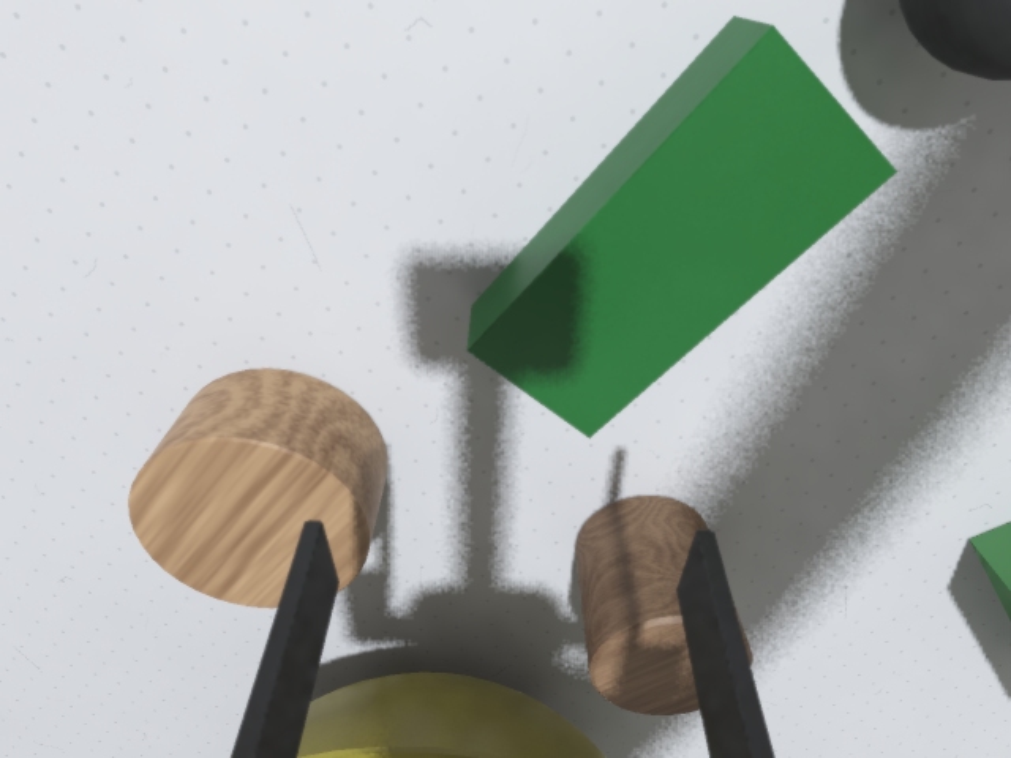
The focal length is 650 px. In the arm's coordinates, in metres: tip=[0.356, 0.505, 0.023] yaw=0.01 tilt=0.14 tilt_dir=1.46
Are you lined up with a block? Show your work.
Block: at (676, 228)
Where the gripper would land: (507, 364)
Gap right in the picture ≈ 0.032 m
Gap up in the picture ≈ 0.046 m
Picture right, in the arm's axes = (cos(yaw), sin(yaw)) = (cos(0.01), sin(0.01)) = (1.000, 0.010)
Picture up, in the arm's axes = (-sin(yaw), cos(yaw)) = (-0.010, 1.000)
Move = gap right * picture right + gap up * picture up = 0.032 * (1.000, 0.010) + 0.046 * (-0.010, 1.000) = (0.032, 0.046) m
New position = tip + move = (0.356, 0.505) + (0.032, 0.046) = (0.388, 0.551) m
Length of the move = sqrt(0.032^2 + 0.046^2) = 0.056 m
Lined up (within 0.02 m)? 0.056 >= 0.02, so no
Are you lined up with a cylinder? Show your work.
Cylinder: at (638, 604)
Where the gripper would land: (507, 364)
Gap right in the picture ≈ 0.034 m
Gap up in the picture ≈ -0.047 m
Picture right, in the arm's axes = (cos(yaw), sin(yaw)) = (cos(0.01), sin(0.01)) = (1.000, 0.010)
Picture up, in the arm's axes = (-sin(yaw), cos(yaw)) = (-0.010, 1.000)
Move = gap right * picture right + gap up * picture up = 0.034 * (1.000, 0.010) + (-0.047) * (-0.010, 1.000) = (0.034, -0.047) m
New position = tip + move = (0.356, 0.505) + (0.034, -0.047) = (0.390, 0.458) m
Length of the move = sqrt(0.034^2 + (-0.047)^2) = 0.058 m
Lined up (within 0.02 m)? 0.058 >= 0.02, so no
